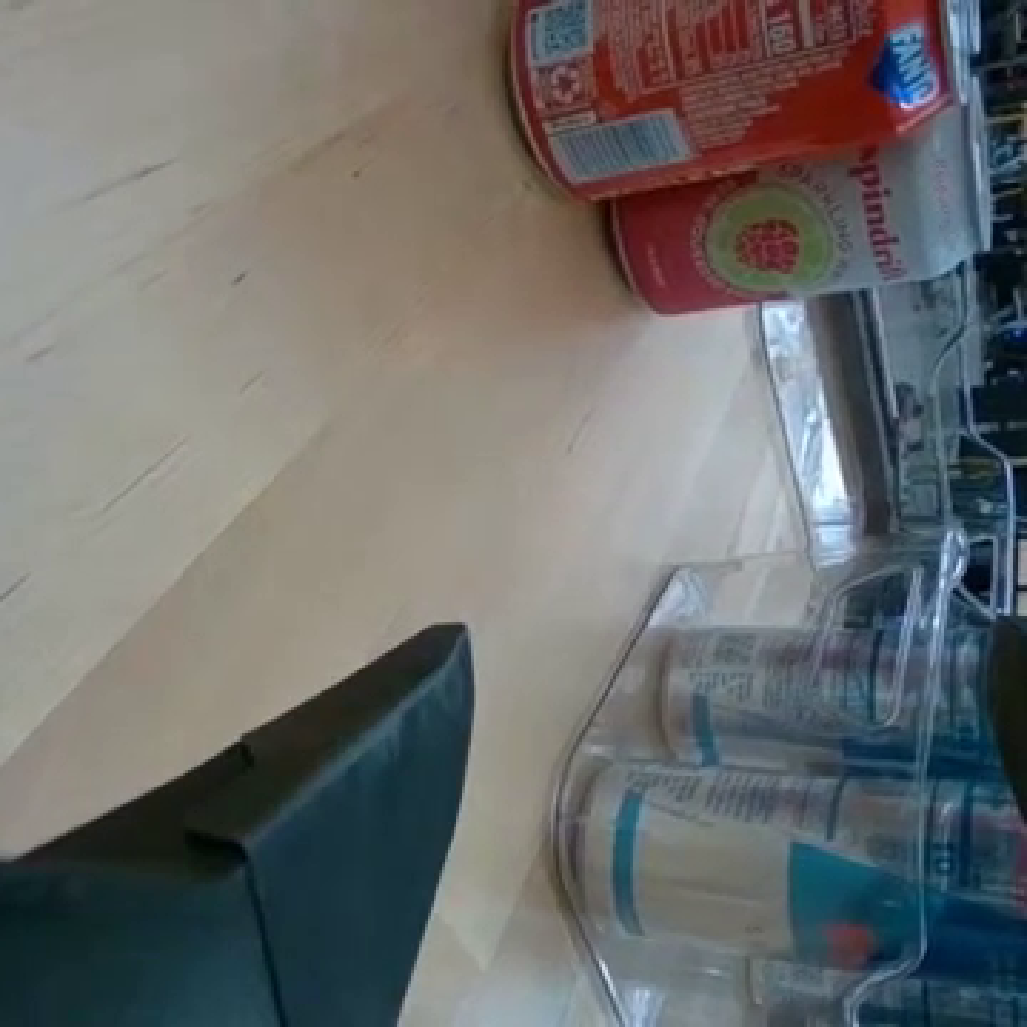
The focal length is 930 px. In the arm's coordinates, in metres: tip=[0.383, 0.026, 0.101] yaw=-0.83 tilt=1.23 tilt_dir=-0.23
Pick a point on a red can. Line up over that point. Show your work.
Red can: pixel (680, 89)
Going straight down, the gripper lands at: (96, 669)
Gap right in the picture ≈ 0.104 m
Gap up in the picture ≈ 0.158 m
Picture right, in the arm's axes = (cos(yaw), sin(yaw)) = (cos(-0.83), sin(-0.83)) = (0.675, -0.738)
Picture up, in the arm's axes = (-sin(yaw), cos(yaw)) = (0.738, 0.675)
Move = gap right · picture right + gap up · picture up = 0.104 · (0.675, -0.738) + 0.158 · (0.738, 0.675) = (0.187, 0.030) m
Goal = tip + move = (0.383, 0.026) + (0.187, 0.030) = (0.570, 0.056) m
Distance to move = √(0.187² + 0.030²) = 0.189 m
Lined up to begin with (within 0.02 m)? 0.189 ≥ 0.02, so no
